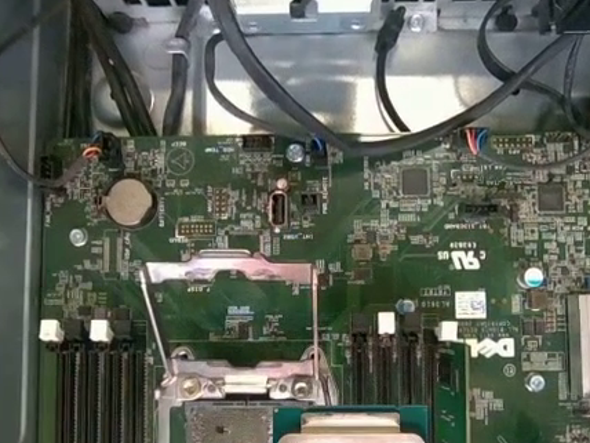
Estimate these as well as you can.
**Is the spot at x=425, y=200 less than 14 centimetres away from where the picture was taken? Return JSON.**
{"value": false}

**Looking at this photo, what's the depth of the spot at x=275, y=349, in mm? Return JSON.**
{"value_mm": 229}

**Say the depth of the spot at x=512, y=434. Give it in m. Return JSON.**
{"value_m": 0.217}

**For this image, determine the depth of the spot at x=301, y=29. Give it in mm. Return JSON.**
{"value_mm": 175}

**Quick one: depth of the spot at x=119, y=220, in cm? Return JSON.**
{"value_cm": 23.6}

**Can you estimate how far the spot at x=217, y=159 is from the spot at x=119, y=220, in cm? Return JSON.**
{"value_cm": 4.9}

